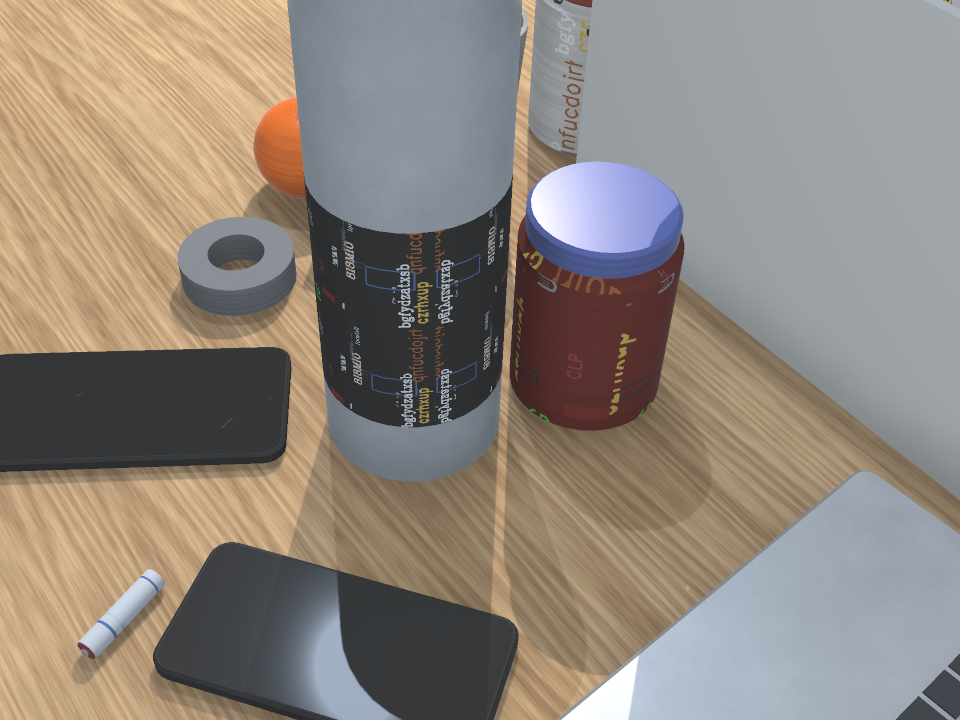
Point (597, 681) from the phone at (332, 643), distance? Straight line: 114 millimeters.
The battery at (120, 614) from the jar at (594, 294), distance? Straight line: 250 millimeters.
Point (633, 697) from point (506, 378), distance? Straight line: 199 millimeters.
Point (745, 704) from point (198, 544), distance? Straight line: 254 millimeters.
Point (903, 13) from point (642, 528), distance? Straight line: 255 millimeters.
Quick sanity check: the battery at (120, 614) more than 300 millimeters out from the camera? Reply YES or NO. YES
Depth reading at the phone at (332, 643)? Estimated at 501 millimeters.
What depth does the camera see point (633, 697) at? That's 483 millimeters.
